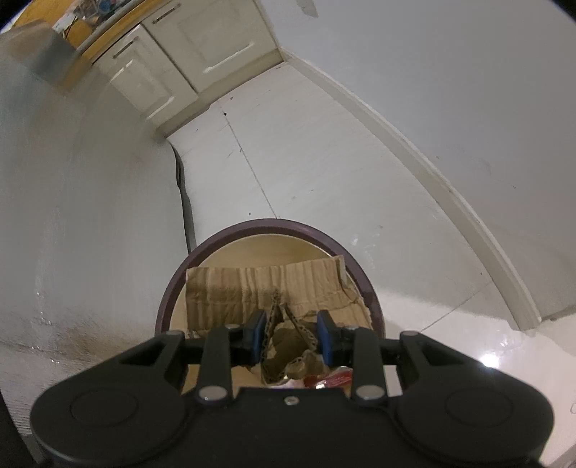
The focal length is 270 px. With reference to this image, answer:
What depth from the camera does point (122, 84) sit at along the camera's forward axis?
628 millimetres

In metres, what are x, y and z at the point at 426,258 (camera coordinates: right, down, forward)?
(0.244, 0.015, 0.456)

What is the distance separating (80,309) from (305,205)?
0.474 meters

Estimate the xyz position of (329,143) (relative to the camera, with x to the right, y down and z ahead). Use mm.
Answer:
(88, -265, 625)

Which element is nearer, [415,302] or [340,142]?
[415,302]

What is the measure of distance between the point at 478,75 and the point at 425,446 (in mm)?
347

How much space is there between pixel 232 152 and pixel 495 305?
750 mm

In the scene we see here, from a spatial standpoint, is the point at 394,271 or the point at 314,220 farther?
the point at 314,220

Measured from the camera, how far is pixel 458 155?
1.142ft

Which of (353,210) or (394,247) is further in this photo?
(353,210)

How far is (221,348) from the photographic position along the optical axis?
79 millimetres

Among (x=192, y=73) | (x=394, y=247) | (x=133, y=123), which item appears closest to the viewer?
(x=394, y=247)

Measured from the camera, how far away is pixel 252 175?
0.665 metres

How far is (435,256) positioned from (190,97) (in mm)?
939

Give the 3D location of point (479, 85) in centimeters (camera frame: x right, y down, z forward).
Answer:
(21.9, -19.4, 21.5)

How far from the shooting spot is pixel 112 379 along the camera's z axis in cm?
5.1

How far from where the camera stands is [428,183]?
482 millimetres

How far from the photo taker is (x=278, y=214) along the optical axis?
59.2cm

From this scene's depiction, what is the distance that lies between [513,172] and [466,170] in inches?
4.29

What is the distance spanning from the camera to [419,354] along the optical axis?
0.238 ft

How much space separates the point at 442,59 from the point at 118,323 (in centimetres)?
58.1

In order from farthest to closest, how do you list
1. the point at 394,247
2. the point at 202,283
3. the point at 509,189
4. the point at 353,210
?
the point at 353,210 → the point at 394,247 → the point at 509,189 → the point at 202,283

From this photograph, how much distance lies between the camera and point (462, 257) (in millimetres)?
430
